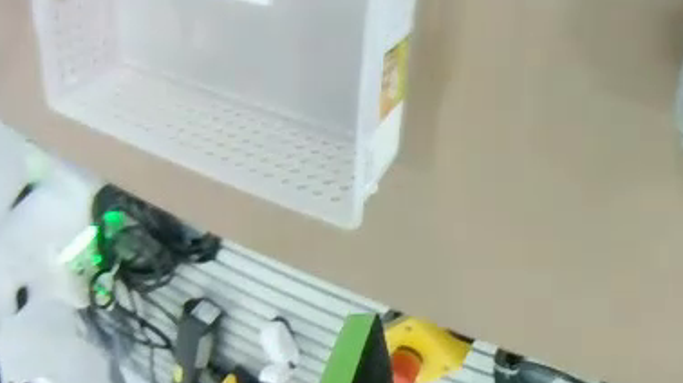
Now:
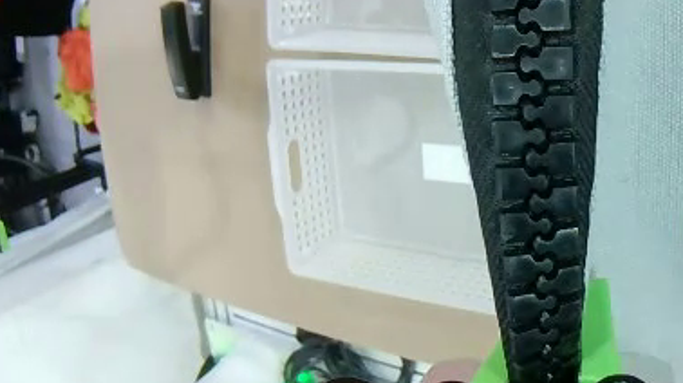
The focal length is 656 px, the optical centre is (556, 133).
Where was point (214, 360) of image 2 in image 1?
[29, 188]
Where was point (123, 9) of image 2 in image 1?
out of view
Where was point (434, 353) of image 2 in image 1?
[223, 222]
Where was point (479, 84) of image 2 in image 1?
on the gripper
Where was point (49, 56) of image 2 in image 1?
out of view
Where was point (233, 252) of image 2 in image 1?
[21, 70]
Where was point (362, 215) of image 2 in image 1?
[144, 37]
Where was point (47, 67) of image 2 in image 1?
out of view
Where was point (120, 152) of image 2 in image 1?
out of view
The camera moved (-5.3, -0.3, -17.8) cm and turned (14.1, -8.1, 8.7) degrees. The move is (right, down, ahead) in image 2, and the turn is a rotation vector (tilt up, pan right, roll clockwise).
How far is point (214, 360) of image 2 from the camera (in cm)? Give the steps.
Same point in image 1: (29, 188)
Lens distortion: too large to triangulate
Depth: about 97.7 cm
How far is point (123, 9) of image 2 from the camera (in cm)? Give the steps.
Same point in image 1: out of view, so can't triangulate
Depth: about 71.1 cm
